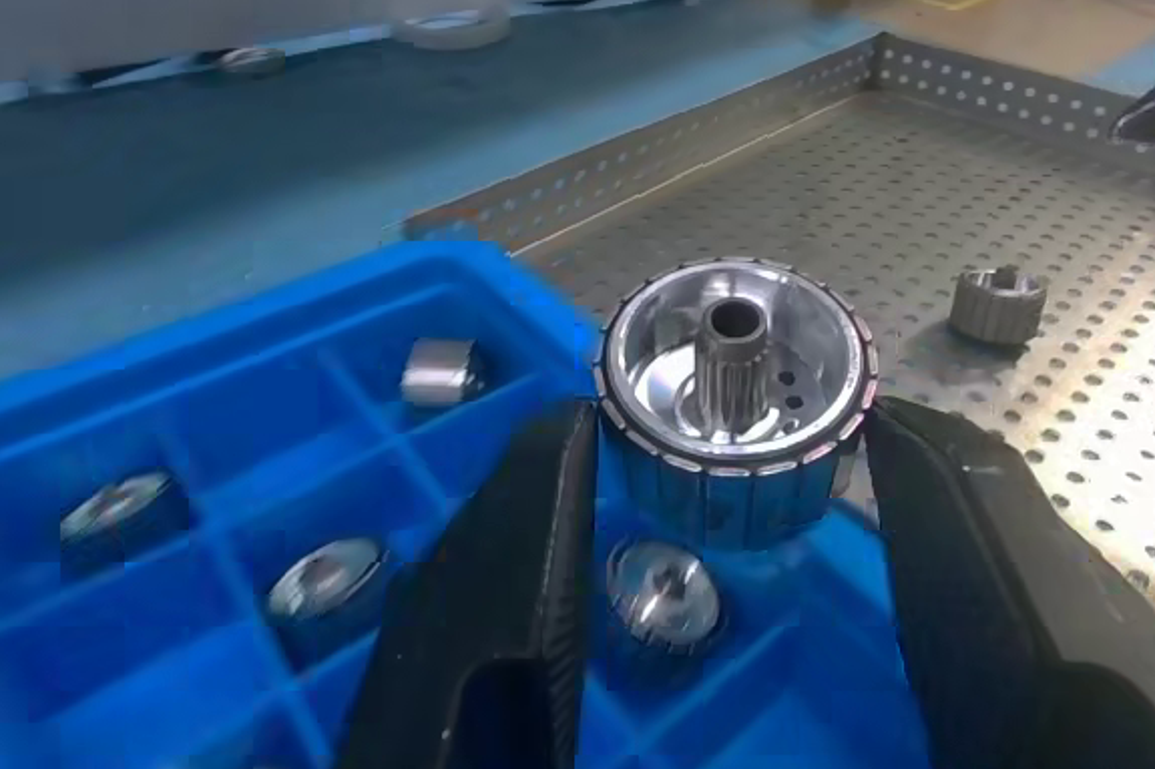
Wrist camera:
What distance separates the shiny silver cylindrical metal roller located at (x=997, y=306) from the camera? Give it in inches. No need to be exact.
13
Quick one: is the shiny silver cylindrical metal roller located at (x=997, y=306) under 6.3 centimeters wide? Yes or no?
yes
